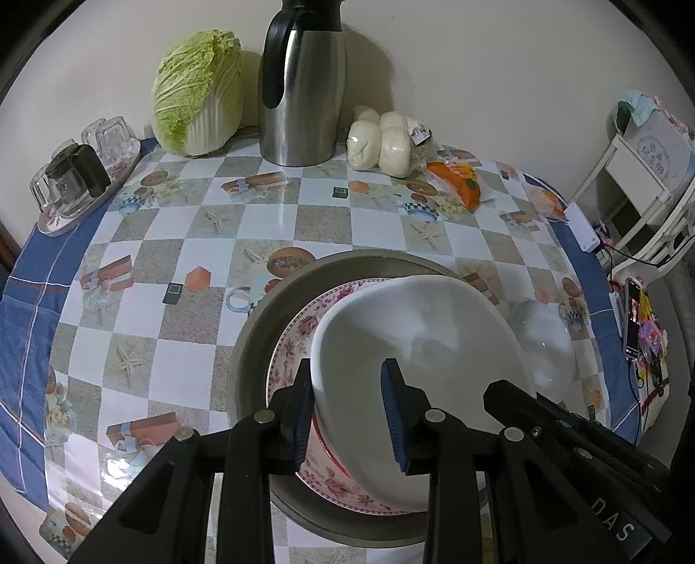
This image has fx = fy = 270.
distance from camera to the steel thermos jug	26.0 centimetres
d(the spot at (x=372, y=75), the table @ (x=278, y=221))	32.8 centimetres
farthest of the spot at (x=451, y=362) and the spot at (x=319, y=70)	the spot at (x=319, y=70)
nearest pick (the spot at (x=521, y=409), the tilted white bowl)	the spot at (x=521, y=409)
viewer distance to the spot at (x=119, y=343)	19.9 centimetres
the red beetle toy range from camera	not in frame
